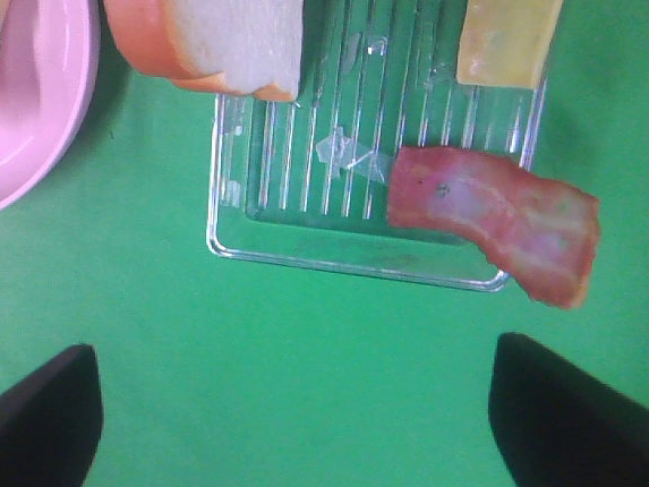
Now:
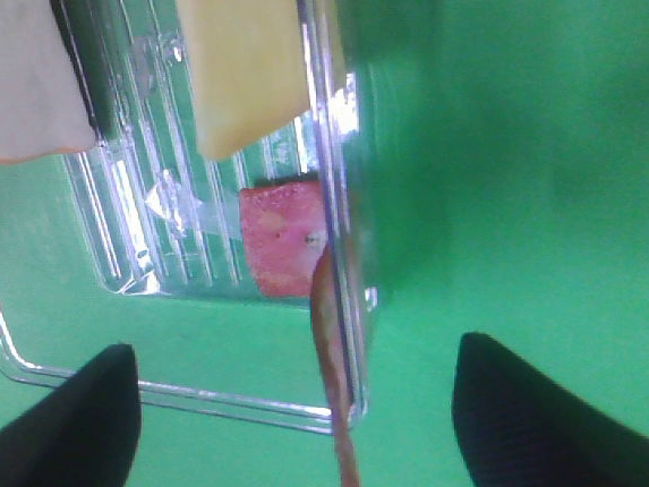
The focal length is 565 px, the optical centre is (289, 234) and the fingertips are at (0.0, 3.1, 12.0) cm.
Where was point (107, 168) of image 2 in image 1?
[290, 119]
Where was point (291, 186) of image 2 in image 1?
[443, 148]
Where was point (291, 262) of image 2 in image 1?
[421, 202]
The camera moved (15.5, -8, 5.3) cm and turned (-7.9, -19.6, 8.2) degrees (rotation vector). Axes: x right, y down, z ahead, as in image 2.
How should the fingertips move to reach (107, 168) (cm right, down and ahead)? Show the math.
Match in image 1: (290, 119)
Lens distortion: small
Without the rotation = (290, 119) rotated by (7.9, 19.6, -8.2) degrees = (470, 12)
Shift in x = 470 − 107 = 363 px
Pixels from centre = 470 − 289 = 181 px
Depth = (focal length × move right − pixels from centre × move ahead) ÷ shift = (565 × 15.5 − 181 × 5.3) ÷ 363 = (8757.5 − 959.3) ÷ 363 = 7798.2 ÷ 363 = 21.5 cm
Right of the camera = (x − centre x) × depth ÷ focal length = (107 − 289) × 21.5 ÷ 565 = -6.9 cm
Down from the camera = (y − centre y) × depth ÷ focal length = (168 − 234) × 21.5 ÷ 565 = -2.5 cm
From the fingertips = (right, down, depth) − fingertips = (-6.9, -2.5, 21.5) − (0.0, 3.1, 12.0) = (-6.9, -5.6, 9.5) cm
Between the fingers? no
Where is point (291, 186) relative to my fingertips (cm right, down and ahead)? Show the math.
Match in image 1: (443, 148)
Lens distortion: small
Without the rotation = (443, 148) rotated by (7.9, 19.6, -8.2) degrees = (669, 1)
Shift in x = 669 − 291 = 378 px
Pixels from centre = 669 − 289 = 380 px
Depth = (focal length × move right − pixels from centre × move ahead) ÷ shift = (565 × 15.5 − 380 × 5.3) ÷ 378 = (8757.5 − 2014) ÷ 378 = 6743.5 ÷ 378 = 17.8 cm
Right of the camera = (x − centre x) × depth ÷ focal length = (291 − 289) × 17.8 ÷ 565 = 0.1 cm
Down from the camera = (y − centre y) × depth ÷ focal length = (186 − 234) × 17.8 ÷ 565 = -1.5 cm
From the fingertips = (right, down, depth) − fingertips = (0.1, -1.5, 17.8) − (0.0, 3.1, 12.0) = (0.1, -4.6, 5.8) cm
Between the fingers? no
